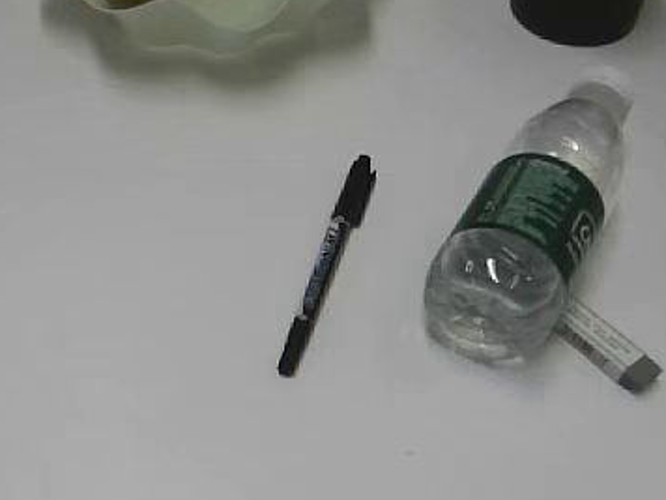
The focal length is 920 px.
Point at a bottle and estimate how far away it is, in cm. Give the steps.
Position in the image: (498, 281)
Endpoints: (482, 184), (593, 239)
Apparent span = √((593 - 482)² + (239 - 184)²) = 124 px
Actual span ≈ 5.5 cm
Depth = focal length × actual span / apparent span = 920 × 5.5 / 124 = 40.8 cm
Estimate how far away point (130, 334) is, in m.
0.43
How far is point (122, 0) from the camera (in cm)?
54.5
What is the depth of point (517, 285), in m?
0.39
